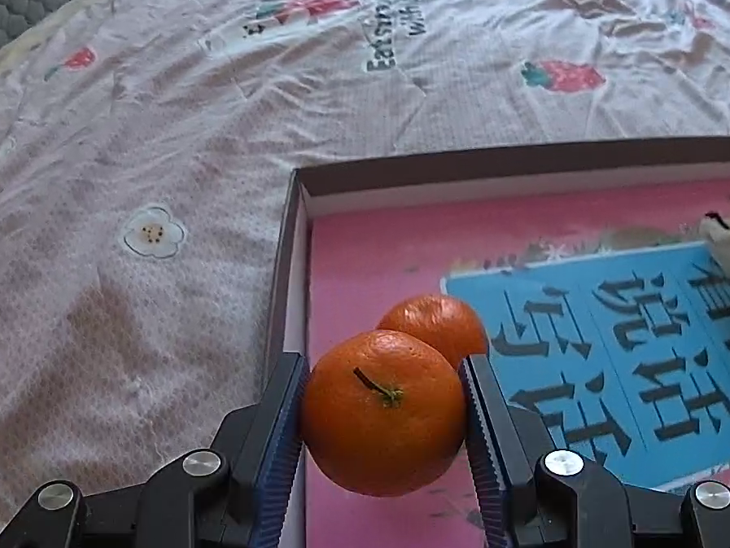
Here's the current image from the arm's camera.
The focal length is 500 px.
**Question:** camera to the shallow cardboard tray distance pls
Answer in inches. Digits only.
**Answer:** 7.9

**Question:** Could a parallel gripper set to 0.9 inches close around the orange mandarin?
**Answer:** No.

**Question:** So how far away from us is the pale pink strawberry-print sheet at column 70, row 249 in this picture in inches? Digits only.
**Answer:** 8.8

